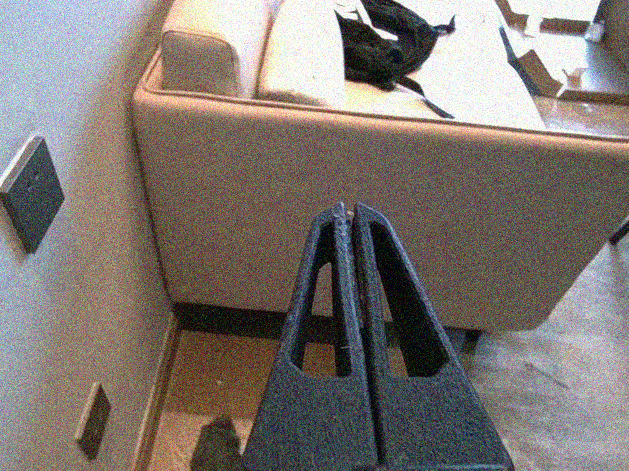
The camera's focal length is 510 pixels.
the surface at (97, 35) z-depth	61.9 centimetres.
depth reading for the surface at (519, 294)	105.4 centimetres.
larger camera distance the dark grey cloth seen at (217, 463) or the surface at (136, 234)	The dark grey cloth seen at (217, 463).
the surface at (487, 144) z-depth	78.2 centimetres.
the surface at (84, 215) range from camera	62.6 centimetres.
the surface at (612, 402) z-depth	122.4 centimetres.
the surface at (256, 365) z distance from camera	119.8 centimetres.
